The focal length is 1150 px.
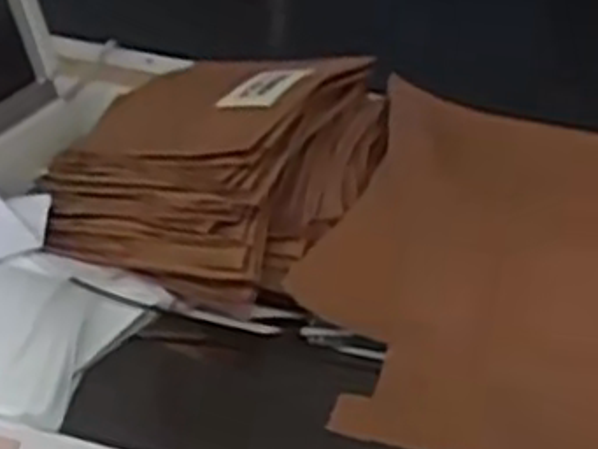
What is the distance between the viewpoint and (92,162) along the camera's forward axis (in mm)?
701

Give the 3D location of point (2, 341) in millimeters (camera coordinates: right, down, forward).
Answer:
(-165, 65, 631)

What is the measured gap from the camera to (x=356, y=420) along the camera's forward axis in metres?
0.62

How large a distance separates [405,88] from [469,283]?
155 mm

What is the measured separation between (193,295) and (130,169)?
0.276 feet

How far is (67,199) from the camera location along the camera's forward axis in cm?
68.0

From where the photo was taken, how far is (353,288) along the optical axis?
34.35 inches

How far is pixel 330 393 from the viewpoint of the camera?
0.66 m

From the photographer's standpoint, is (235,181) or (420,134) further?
(420,134)

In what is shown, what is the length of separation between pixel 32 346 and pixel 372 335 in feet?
0.63

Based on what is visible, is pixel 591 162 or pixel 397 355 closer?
pixel 397 355

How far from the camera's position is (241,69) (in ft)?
2.75

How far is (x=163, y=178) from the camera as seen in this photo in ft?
2.21

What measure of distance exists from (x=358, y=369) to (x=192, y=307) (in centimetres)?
10.8

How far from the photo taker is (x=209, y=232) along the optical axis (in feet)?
2.16

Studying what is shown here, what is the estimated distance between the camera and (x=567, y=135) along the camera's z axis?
849 mm

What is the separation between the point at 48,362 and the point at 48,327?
2.5cm

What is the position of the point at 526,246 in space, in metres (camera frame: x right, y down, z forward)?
(0.169, 0.017, 0.867)

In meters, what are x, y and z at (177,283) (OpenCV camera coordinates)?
(-0.071, 0.034, 0.673)

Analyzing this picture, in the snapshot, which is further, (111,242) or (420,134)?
(420,134)

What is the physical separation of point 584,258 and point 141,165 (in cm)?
35.7

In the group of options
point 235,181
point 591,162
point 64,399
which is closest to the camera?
point 64,399

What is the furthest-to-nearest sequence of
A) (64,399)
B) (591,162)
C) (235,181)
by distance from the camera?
(591,162) > (235,181) > (64,399)
